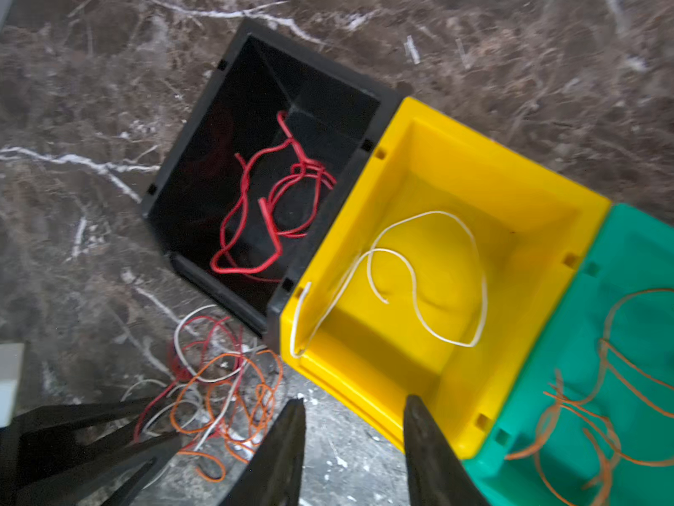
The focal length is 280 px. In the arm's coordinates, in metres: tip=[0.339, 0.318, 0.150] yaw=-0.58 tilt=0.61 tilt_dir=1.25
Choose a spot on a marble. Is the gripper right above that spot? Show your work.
Marble: pixel (613, 88)
Where the gripper would land: (383, 342)
Gap right in the picture: about 0.177 m
Gap up in the picture: about 0.184 m
Picture right, in the arm's axes = (cos(yaw), sin(yaw)) = (cos(-0.58), sin(-0.58)) = (0.836, -0.548)
Picture up, in the arm's axes = (-sin(yaw), cos(yaw)) = (0.548, 0.836)
Move = gap right * picture right + gap up * picture up = 0.177 * (0.836, -0.548) + 0.184 * (0.548, 0.836) = (0.249, 0.057) m
Target = tip + move = (0.339, 0.318) + (0.249, 0.057) = (0.588, 0.375) m
Distance to move = sqrt(0.249^2 + 0.057^2) = 0.255 m
Lined up (within 0.02 m)? 0.255 >= 0.02, so no
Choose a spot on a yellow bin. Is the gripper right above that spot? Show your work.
Yellow bin: pixel (372, 357)
Where the gripper would land: (383, 342)
Gap right in the picture: about -0.010 m
Gap up in the picture: about -0.011 m
Picture right, in the arm's axes = (cos(yaw), sin(yaw)) = (cos(-0.58), sin(-0.58)) = (0.836, -0.548)
Picture up, in the arm's axes = (-sin(yaw), cos(yaw)) = (0.548, 0.836)
Move = gap right * picture right + gap up * picture up = -0.010 * (0.836, -0.548) + (-0.011) * (0.548, 0.836) = (-0.014, -0.004) m
Target = tip + move = (0.339, 0.318) + (-0.014, -0.004) = (0.325, 0.314) m
Distance to move = sqrt((-0.014)^2 + (-0.004)^2) = 0.015 m
Lined up (within 0.02 m)? 0.015 < 0.02, so yes
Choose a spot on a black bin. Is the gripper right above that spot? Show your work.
Black bin: pixel (271, 76)
Where the gripper would land: (383, 342)
Gap right in the picture: about -0.082 m
Gap up in the picture: about 0.189 m
Picture right, in the arm's axes = (cos(yaw), sin(yaw)) = (cos(-0.58), sin(-0.58)) = (0.836, -0.548)
Picture up, in the arm's axes = (-sin(yaw), cos(yaw)) = (0.548, 0.836)
Move = gap right * picture right + gap up * picture up = -0.082 * (0.836, -0.548) + 0.189 * (0.548, 0.836) = (0.035, 0.203) m
Target = tip + move = (0.339, 0.318) + (0.035, 0.203) = (0.374, 0.521) m
Distance to move = sqrt(0.035^2 + 0.203^2) = 0.206 m
Lined up (within 0.02 m)? 0.206 >= 0.02, so no
